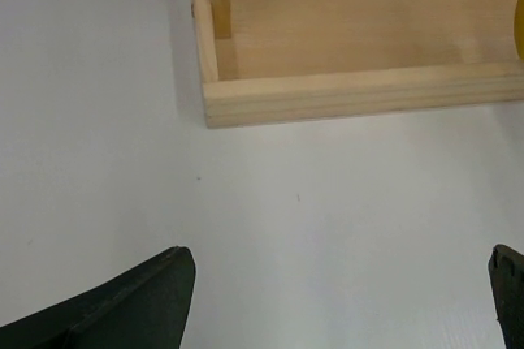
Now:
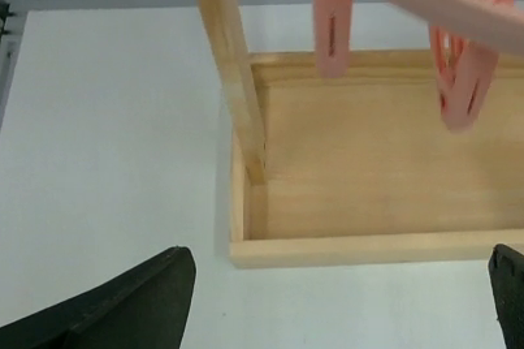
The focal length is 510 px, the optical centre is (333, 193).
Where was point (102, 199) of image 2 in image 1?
[28, 60]
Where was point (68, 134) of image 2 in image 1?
out of view
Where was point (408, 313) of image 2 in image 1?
[407, 162]
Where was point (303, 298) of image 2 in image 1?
[290, 154]
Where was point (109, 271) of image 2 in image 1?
[48, 139]
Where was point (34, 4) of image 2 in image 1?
out of view
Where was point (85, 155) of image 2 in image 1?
out of view
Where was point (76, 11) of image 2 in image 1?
out of view
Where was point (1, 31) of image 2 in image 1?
out of view
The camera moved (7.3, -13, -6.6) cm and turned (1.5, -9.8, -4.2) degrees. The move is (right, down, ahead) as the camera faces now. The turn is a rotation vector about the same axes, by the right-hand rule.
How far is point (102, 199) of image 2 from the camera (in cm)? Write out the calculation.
In image 1: (28, 60)
Lens distortion: small
With the camera's turn undone = (28, 60) rotated by (-1.5, 9.8, 4.2) degrees = (147, 67)
Disparity in y = 67 − 199 = -132 px
Pixels from centre = 67 − 193 = -126 px
Depth = (focal length × move down − pixels from centre × move ahead) ÷ disparity = (510 × (-13) − (-126) × (-6.6)) ÷ (-132) = (-6630 − 831.6) ÷ (-132) = -7461.6 ÷ (-132) = 56.5 cm
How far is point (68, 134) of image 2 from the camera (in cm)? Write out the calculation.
In image 1: out of view, so can't triangulate
Depth ≈ 59.0 cm
